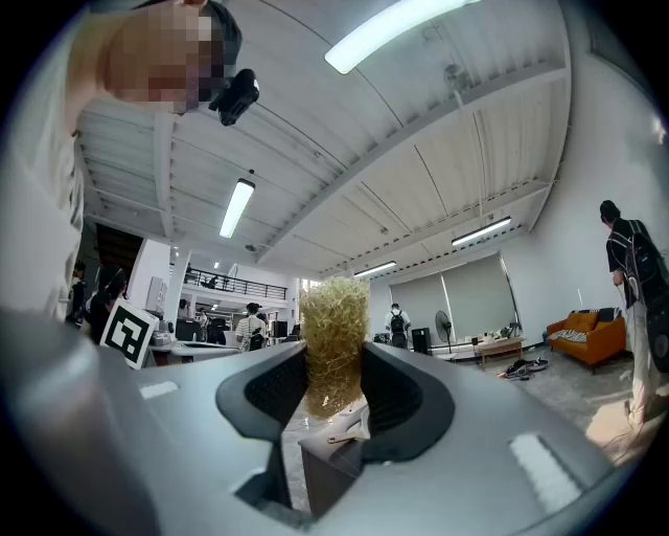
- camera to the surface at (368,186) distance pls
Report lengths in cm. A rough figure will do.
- From the viewpoint of this photo, the surface at (368,186) is 183 cm away.
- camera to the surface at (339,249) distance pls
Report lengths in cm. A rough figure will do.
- From the viewpoint of this photo, the surface at (339,249) is 337 cm away.
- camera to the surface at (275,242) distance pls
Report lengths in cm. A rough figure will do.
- From the viewpoint of this photo, the surface at (275,242) is 267 cm away.
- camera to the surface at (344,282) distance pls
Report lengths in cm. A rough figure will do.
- From the viewpoint of this photo, the surface at (344,282) is 9 cm away.
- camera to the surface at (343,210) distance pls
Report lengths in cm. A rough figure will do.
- From the viewpoint of this photo, the surface at (343,210) is 224 cm away.
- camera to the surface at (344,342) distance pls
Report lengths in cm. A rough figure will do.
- From the viewpoint of this photo, the surface at (344,342) is 9 cm away.
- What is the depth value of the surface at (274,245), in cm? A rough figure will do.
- The photo places the surface at (274,245) at a depth of 267 cm.
